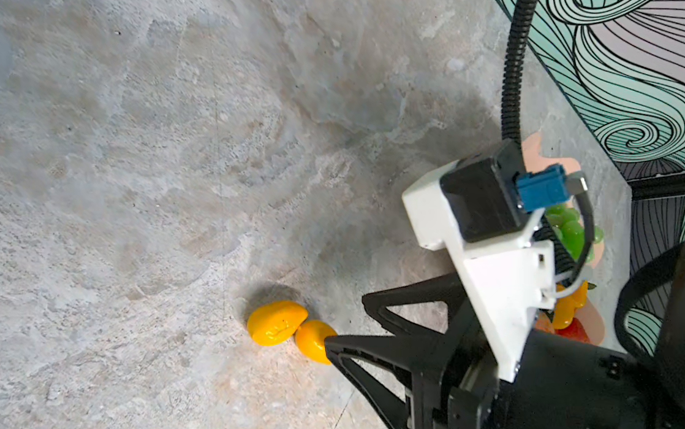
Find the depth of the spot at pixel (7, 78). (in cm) 18.8 centimeters.
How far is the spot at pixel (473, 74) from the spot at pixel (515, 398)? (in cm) 36.7 centimeters.
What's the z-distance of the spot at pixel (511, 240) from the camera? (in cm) 17.0 centimeters.
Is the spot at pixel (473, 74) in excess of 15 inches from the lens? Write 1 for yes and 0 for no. 1
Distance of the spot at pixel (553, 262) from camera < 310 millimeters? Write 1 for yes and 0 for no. 1
